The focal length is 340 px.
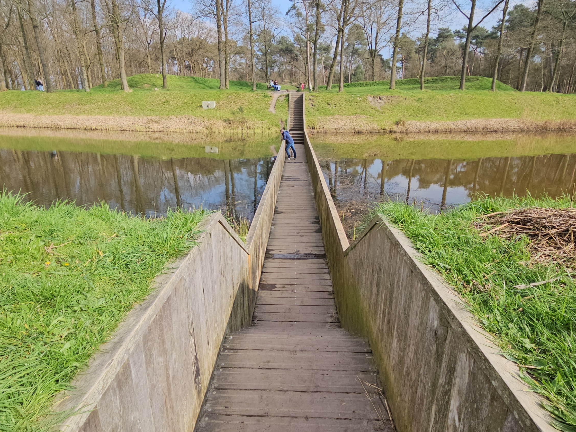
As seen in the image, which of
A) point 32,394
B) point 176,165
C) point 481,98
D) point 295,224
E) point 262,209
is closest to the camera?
point 32,394

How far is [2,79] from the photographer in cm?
5135

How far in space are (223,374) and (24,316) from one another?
6.62 feet

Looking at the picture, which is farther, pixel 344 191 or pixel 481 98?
pixel 481 98

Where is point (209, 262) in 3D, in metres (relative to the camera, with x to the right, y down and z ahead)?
(-0.77, 0.46, 3.33)

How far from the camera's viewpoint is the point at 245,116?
2752 centimetres

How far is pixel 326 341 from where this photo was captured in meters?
4.04

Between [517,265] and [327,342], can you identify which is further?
[327,342]

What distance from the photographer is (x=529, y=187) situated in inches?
491

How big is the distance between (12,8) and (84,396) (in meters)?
51.9

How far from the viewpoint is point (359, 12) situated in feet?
103

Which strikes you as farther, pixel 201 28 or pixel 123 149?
pixel 201 28

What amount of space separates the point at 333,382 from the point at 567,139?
96.3ft

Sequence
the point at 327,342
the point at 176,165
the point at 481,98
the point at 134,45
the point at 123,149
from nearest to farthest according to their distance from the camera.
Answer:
the point at 327,342 < the point at 176,165 < the point at 123,149 < the point at 481,98 < the point at 134,45

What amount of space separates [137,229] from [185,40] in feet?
189

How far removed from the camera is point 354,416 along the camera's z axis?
2977mm

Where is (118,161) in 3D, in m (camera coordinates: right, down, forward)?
(-8.00, -2.56, 15.94)

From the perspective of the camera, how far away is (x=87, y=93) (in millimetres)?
31098

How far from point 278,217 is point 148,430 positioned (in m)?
7.49

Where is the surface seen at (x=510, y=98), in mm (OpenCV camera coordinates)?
(21101, -11177, 31637)

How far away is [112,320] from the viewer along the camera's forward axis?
1.97m

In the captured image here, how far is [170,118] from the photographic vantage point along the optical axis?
27.7 metres

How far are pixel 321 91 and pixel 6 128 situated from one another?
27.5 m
